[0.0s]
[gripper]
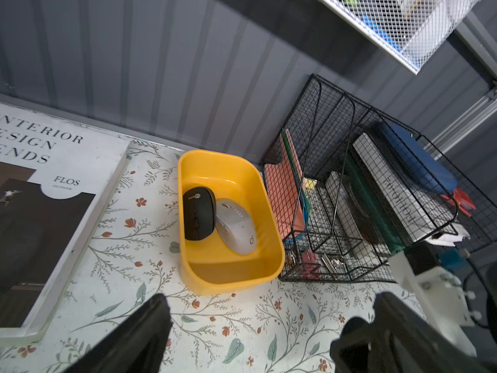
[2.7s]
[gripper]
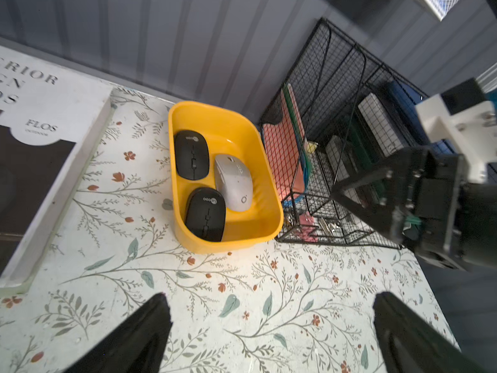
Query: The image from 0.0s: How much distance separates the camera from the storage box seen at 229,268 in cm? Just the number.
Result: 35.6
